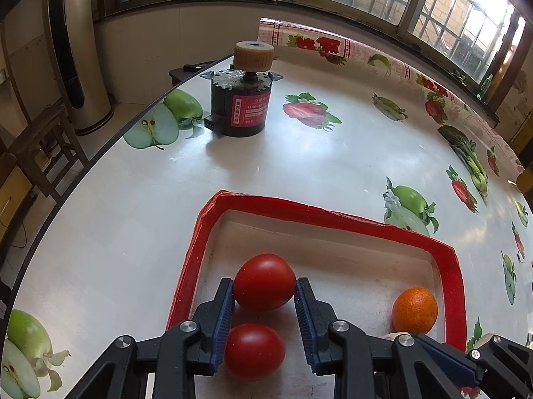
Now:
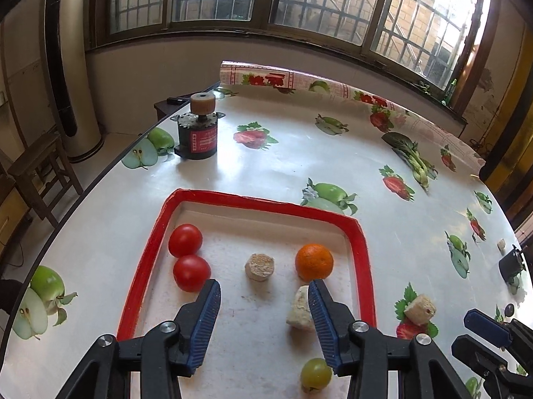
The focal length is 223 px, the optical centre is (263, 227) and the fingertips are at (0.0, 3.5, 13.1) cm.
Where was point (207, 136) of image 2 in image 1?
[257, 104]
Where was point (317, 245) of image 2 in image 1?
[424, 292]
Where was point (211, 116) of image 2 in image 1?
[262, 76]
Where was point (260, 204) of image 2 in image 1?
[342, 221]
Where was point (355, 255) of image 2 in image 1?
[447, 292]
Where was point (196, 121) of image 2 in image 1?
[240, 81]
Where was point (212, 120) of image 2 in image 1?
[265, 82]
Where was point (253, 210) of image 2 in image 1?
[332, 228]
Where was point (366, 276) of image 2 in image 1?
[460, 321]
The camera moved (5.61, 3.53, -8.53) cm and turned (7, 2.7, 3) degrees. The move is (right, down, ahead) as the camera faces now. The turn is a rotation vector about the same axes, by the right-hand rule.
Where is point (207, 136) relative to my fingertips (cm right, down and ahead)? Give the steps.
In image 1: (257, 104)
Lens distortion: too large to triangulate
Depth ≈ 27.8 cm
Right of the camera ≈ -7.6 cm
Down from the camera ≈ -12.3 cm
Offset = (right, down, depth) − fingertips = (-7.6, -12.3, 27.8) − (0.0, 3.5, 13.1) = (-7.6, -15.8, 14.7) cm
Is that point where the fingertips would close? no
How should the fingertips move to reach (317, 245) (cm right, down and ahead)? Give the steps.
In image 1: (424, 292)
Lens distortion: too large to triangulate
Depth ≈ 20.0 cm
Right of the camera ≈ 5.0 cm
Down from the camera ≈ 1.7 cm
Offset = (right, down, depth) − fingertips = (5.0, 1.7, 20.0) − (0.0, 3.5, 13.1) = (5.0, -1.8, 6.9) cm
Is that point where the fingertips would close? no
